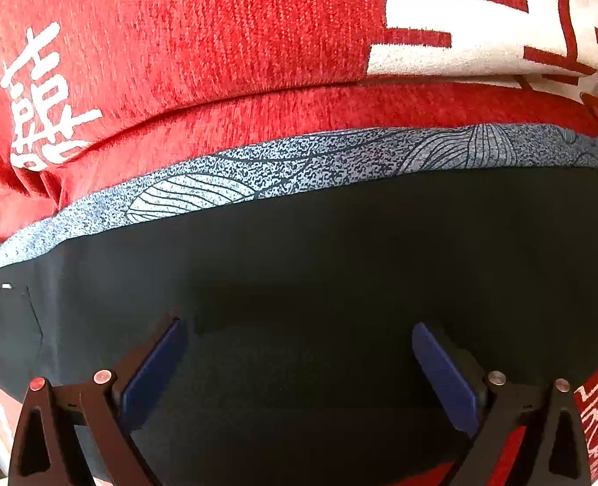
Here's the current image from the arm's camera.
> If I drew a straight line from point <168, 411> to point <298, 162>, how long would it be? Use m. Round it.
0.15 metres.
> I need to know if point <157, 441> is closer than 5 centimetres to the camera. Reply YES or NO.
NO.
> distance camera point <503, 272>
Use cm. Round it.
11 centimetres.
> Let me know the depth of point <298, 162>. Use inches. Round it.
5 inches.
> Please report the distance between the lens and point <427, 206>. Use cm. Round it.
12 centimetres.
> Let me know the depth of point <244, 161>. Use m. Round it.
0.14 metres.
